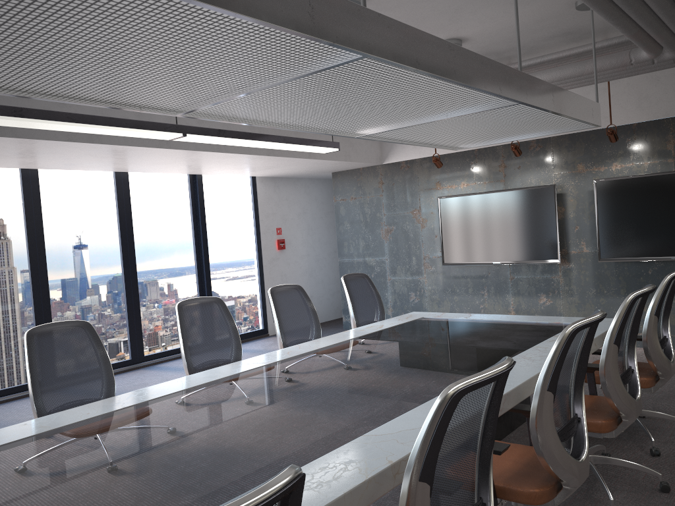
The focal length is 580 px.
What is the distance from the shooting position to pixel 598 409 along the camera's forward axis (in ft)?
10.9

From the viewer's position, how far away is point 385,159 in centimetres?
870

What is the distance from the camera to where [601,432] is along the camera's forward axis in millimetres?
3109

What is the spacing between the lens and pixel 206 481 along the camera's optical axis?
202 cm

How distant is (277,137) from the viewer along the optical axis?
5597mm

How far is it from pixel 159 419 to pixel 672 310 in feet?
19.1

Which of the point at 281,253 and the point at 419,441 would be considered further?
the point at 281,253

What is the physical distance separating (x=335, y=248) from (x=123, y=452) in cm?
845

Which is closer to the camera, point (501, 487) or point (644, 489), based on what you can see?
point (501, 487)

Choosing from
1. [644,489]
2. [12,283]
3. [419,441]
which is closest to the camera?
[419,441]

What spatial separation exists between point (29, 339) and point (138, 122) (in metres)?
1.90

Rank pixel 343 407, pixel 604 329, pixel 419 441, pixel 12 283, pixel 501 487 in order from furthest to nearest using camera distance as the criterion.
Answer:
1. pixel 12 283
2. pixel 604 329
3. pixel 343 407
4. pixel 501 487
5. pixel 419 441

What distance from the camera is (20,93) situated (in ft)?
8.65

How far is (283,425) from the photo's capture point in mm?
2561

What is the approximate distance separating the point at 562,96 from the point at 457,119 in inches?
30.8

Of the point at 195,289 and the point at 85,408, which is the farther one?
the point at 195,289

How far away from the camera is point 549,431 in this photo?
2323 millimetres

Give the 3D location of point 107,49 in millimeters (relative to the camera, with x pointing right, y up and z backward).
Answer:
(-854, 756, -2167)

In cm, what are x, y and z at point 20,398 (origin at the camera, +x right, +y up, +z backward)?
(-351, -162, -647)

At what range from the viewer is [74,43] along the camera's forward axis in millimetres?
2087

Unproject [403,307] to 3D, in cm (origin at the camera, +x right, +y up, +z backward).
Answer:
(99, -81, -870)

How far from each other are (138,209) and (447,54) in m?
5.83

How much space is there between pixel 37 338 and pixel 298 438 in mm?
1833
